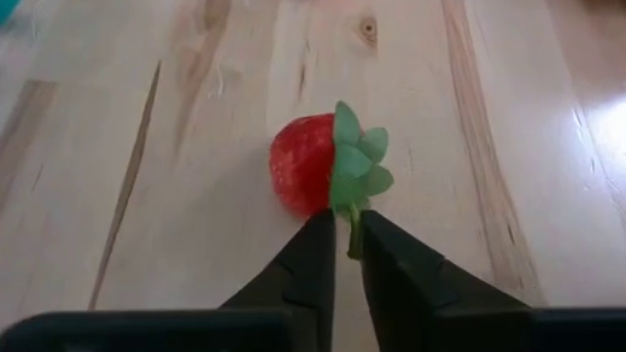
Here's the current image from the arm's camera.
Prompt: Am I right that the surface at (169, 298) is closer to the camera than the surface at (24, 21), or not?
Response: yes

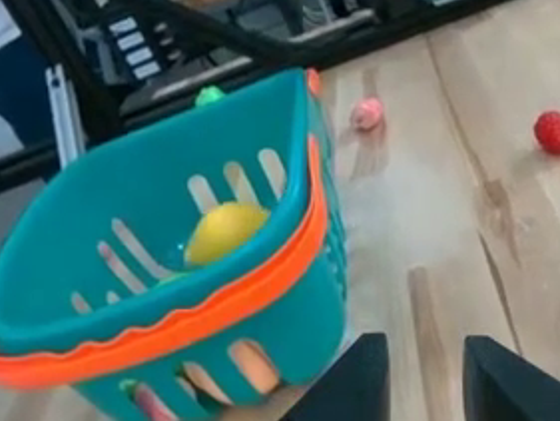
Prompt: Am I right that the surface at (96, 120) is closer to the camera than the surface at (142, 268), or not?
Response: no

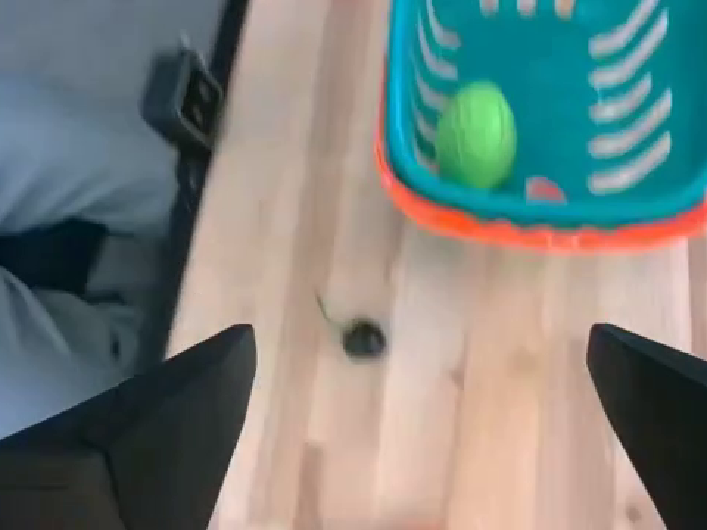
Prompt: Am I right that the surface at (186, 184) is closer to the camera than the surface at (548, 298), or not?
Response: no

